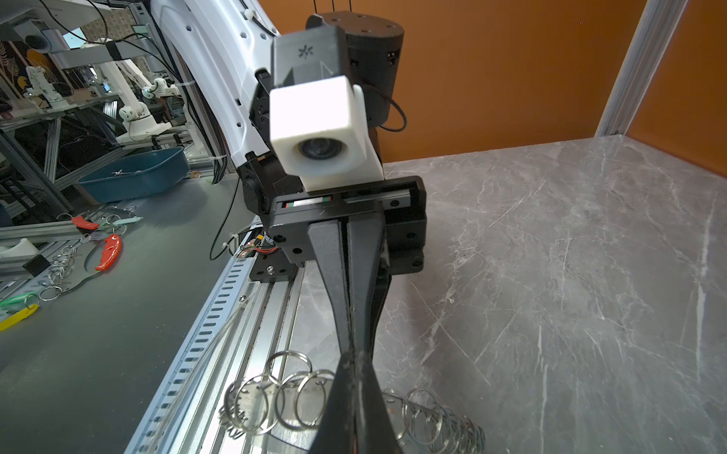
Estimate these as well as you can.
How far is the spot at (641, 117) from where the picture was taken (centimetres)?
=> That's 58.7 cm.
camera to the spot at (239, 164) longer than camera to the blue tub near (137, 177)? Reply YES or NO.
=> NO
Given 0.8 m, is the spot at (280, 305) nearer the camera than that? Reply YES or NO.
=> YES
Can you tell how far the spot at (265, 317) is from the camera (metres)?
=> That's 0.332 m.
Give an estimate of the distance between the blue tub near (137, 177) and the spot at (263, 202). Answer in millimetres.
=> Approximately 466 mm.
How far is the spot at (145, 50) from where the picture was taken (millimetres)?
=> It's roughly 549 mm from the lens.
